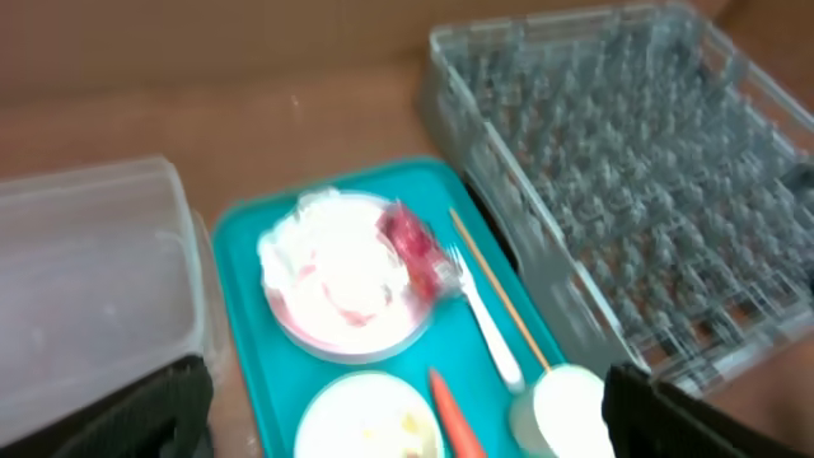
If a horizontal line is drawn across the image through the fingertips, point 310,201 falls above it.
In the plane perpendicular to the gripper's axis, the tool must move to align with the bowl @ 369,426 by 34 mm left and 250 mm down.
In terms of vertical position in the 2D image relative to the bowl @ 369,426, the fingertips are further up.
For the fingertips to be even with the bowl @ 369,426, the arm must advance 184 mm.
